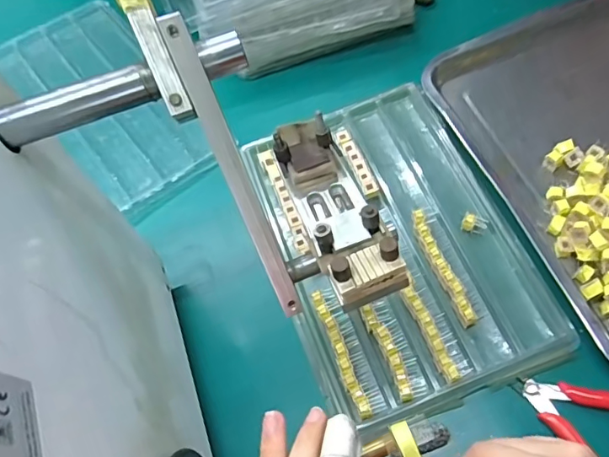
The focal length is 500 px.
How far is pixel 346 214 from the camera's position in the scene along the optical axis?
28.8 centimetres

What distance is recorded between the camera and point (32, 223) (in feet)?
0.867

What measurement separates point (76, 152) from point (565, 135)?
0.515 metres

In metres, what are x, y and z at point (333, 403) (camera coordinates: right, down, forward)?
(0.024, 0.143, 0.395)

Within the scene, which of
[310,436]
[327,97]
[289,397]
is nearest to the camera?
[310,436]

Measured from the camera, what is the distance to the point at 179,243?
20.37 inches

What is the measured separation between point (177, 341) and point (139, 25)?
239mm

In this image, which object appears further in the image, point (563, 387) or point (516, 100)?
point (516, 100)

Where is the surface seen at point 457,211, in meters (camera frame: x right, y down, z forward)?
(0.146, -0.016, 0.461)

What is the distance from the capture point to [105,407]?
0.251m

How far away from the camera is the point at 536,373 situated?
38.3cm

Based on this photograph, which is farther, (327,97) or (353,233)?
(327,97)

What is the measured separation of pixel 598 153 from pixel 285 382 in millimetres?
364

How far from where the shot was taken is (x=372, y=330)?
41.5 centimetres

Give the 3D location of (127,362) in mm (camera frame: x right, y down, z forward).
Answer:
(-101, 80, 299)

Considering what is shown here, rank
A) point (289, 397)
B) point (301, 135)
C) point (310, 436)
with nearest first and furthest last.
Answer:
point (310, 436) → point (301, 135) → point (289, 397)

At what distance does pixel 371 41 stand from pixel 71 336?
1.577 ft

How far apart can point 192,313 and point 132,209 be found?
0.436 feet

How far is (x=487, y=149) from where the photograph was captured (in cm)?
49.2

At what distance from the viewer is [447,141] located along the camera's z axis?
0.500 meters

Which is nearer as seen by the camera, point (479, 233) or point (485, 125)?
point (479, 233)

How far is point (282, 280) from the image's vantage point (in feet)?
1.014

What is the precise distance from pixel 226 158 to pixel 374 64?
384 mm
